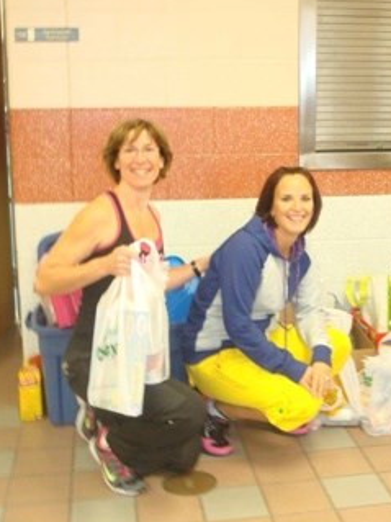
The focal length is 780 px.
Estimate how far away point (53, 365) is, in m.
2.40
